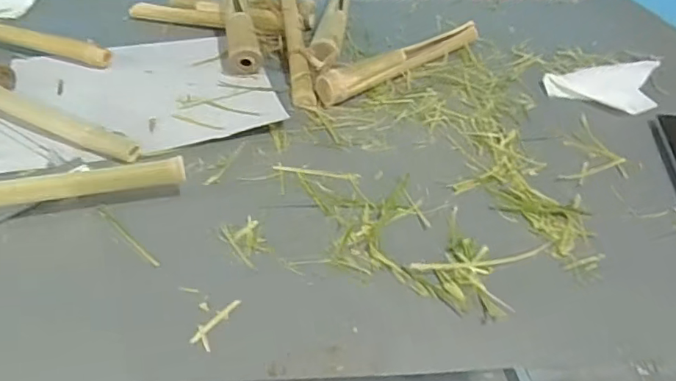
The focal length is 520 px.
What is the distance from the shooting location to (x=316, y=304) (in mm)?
338

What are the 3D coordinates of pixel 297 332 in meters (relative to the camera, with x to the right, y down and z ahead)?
(-0.025, 0.088, 0.320)

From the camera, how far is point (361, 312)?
1.089 ft

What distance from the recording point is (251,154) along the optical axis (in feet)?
1.553

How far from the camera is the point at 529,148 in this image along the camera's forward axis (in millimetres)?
508

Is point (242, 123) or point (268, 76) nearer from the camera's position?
point (242, 123)

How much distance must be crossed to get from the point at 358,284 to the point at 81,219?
0.725 feet

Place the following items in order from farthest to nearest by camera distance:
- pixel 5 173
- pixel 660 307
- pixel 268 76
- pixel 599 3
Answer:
pixel 660 307 > pixel 599 3 > pixel 268 76 > pixel 5 173

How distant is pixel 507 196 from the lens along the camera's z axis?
44.1 centimetres

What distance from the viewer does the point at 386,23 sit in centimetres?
72.6

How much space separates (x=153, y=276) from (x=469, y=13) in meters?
0.599

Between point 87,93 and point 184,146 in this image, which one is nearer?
point 184,146

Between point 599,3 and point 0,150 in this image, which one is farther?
point 599,3

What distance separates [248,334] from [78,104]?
35.4cm

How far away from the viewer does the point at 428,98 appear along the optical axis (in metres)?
0.566

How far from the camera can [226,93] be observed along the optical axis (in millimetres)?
563

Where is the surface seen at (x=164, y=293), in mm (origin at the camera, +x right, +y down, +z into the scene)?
(-114, 67, 340)

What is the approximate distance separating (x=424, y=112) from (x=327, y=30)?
173mm

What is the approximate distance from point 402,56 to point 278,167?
0.748 feet

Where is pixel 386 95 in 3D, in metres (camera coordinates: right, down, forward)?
(0.054, -0.105, 0.568)

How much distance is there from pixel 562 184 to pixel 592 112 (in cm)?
15.7

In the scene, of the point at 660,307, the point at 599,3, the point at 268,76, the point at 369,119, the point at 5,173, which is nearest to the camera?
the point at 5,173

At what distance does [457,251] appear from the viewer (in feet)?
1.253
